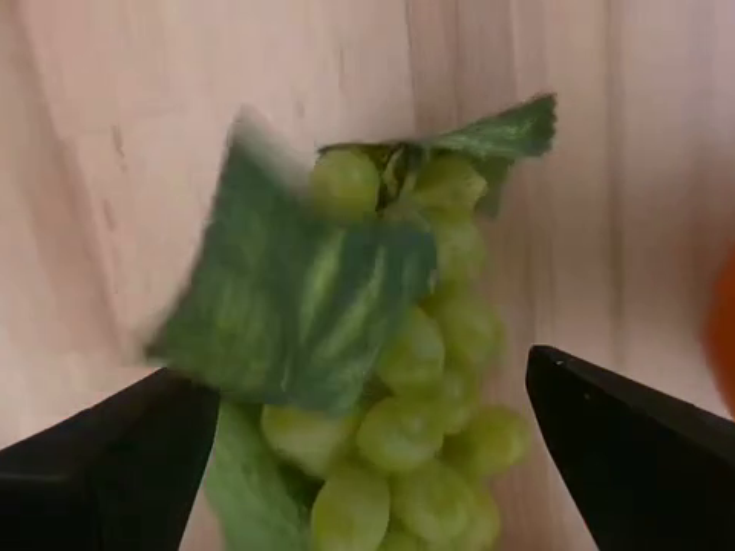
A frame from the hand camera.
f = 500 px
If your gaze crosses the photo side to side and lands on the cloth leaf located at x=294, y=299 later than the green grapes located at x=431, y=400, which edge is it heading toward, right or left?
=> left
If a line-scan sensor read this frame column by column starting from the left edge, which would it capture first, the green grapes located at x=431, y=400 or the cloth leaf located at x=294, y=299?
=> the cloth leaf
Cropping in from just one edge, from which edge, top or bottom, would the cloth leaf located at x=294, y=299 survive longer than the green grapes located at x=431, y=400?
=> bottom
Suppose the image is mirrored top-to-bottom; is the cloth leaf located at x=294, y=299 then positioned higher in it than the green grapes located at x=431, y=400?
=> no
